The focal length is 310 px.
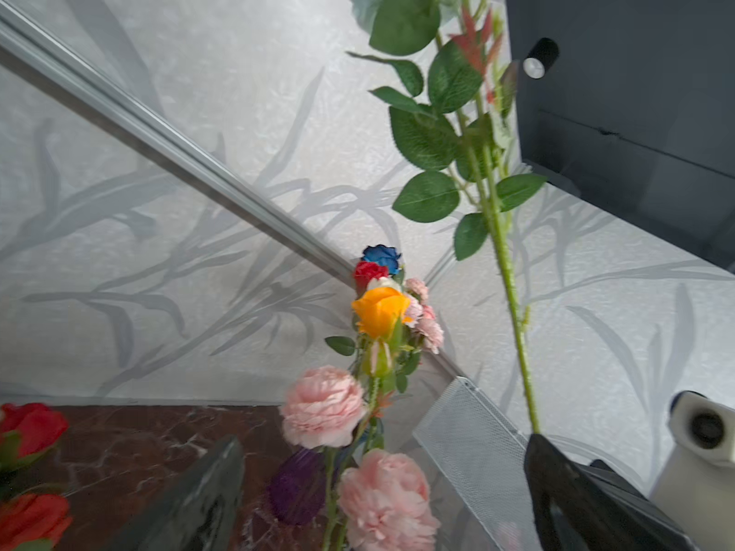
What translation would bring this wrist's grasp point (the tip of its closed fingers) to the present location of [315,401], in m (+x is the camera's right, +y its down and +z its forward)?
(-0.046, 0.047, 0.164)

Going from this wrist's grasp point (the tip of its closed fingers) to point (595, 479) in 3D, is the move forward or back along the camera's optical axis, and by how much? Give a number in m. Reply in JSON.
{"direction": "forward", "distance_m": 0.070}

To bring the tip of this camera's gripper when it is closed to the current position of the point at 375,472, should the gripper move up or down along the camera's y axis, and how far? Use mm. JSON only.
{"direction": "down", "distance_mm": 89}

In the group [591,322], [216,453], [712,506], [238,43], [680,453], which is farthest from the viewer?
[591,322]

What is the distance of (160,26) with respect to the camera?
33.6cm

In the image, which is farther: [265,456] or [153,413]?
[265,456]

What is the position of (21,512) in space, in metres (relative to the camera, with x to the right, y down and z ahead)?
(-0.337, 0.216, 0.319)

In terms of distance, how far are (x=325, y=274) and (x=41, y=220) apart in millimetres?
436

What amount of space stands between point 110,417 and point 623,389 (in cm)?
99.6

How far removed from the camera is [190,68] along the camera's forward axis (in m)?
0.370

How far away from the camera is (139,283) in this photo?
47.4 cm

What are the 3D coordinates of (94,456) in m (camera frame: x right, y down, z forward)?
(-0.373, 0.232, 0.443)

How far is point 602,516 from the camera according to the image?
0.197 ft

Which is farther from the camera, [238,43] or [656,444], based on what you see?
[656,444]

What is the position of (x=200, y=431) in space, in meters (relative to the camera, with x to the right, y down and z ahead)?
(-0.309, 0.271, 0.589)

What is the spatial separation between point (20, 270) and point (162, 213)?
0.157 meters

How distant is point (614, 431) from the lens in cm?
66.1

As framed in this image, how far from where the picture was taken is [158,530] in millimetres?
64

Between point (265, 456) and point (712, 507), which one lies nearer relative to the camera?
point (712, 507)

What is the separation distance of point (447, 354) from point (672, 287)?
1.817ft

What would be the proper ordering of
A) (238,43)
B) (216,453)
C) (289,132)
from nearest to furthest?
(216,453) → (238,43) → (289,132)

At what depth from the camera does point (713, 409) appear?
17.4cm

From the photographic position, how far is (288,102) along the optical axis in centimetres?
45.3

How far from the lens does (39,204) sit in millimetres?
362

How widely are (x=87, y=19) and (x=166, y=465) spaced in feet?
1.784

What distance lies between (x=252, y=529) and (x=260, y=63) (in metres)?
0.657

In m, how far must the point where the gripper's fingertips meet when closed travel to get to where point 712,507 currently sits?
0.220
